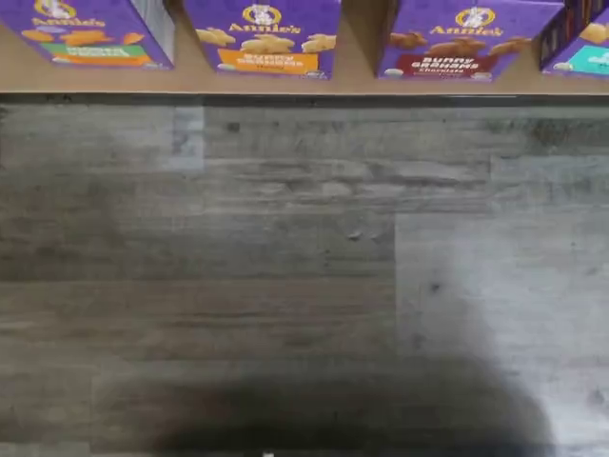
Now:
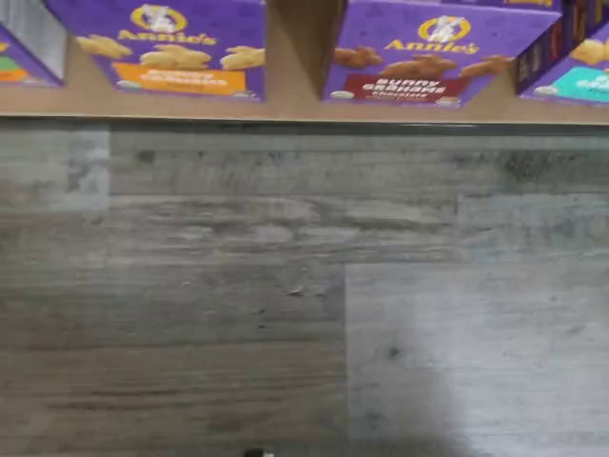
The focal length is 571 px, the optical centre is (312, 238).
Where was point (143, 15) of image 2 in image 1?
[251, 12]
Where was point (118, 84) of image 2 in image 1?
[218, 67]
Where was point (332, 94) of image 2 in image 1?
[386, 72]
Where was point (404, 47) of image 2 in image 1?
[445, 31]
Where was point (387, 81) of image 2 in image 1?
[431, 59]
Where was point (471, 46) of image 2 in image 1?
[497, 30]
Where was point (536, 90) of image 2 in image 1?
[555, 66]
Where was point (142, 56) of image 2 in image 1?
[242, 44]
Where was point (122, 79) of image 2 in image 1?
[222, 62]
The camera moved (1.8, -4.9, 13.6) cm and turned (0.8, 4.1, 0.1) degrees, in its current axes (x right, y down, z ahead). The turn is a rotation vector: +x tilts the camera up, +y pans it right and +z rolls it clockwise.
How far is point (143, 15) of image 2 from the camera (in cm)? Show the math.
Same point in image 1: (251, 12)
Lens distortion: small
Without the rotation = (251, 12) rotated by (-0.8, -4.1, -0.1) degrees = (209, 19)
Shift in x = 209 − 143 = 66 px
Pixels from centre = 209 − 312 = -103 px
Depth = (focal length × move right − pixels from centre × move ahead) / shift = (571 × 1.8 − (-103) × 13.6) / 66 = (1027.8 − (-1400.8)) / 66 = 2428.6 / 66 = 36.8 cm
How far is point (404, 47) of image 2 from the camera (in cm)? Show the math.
Same point in image 1: (445, 31)
Lens distortion: small
Without the rotation = (445, 31) rotated by (-0.8, -4.1, -0.1) degrees = (402, 43)
Shift in y = 43 − 47 = -4 px, too small to triangulate
Estimated depth ≈ 42.0 cm
